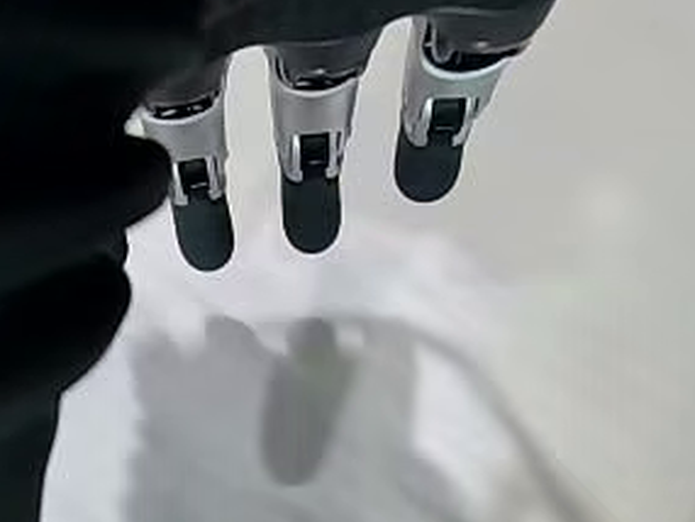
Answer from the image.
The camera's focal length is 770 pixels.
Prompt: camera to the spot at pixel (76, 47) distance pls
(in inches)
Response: 2.2 in

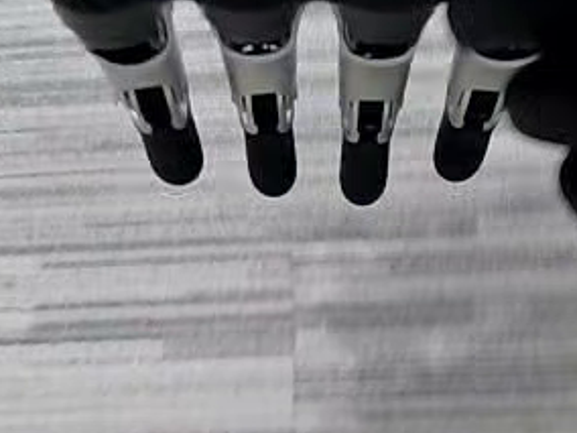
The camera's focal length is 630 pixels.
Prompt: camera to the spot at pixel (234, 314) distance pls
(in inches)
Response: 27.0 in

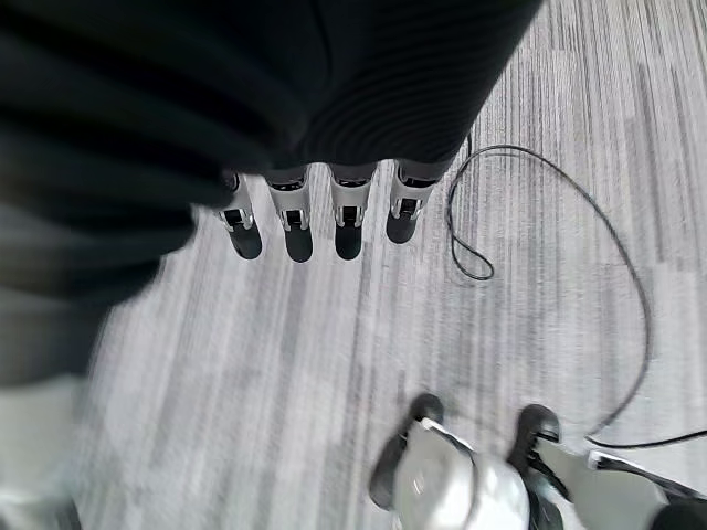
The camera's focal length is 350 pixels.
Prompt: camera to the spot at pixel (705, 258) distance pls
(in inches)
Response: 25.4 in

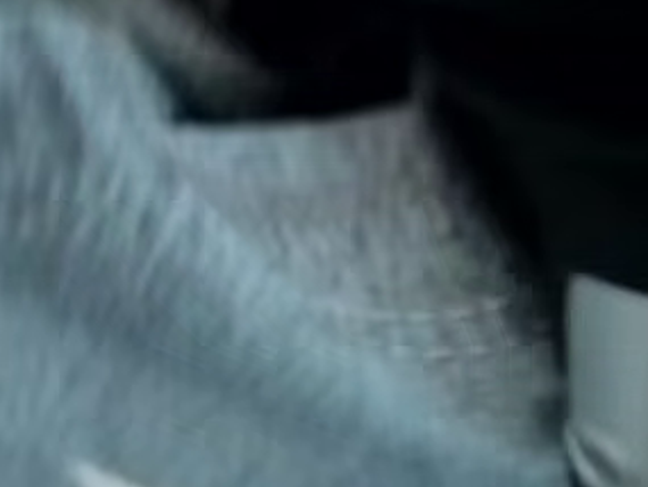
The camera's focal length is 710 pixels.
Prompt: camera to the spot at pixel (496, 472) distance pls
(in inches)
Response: 3.4 in

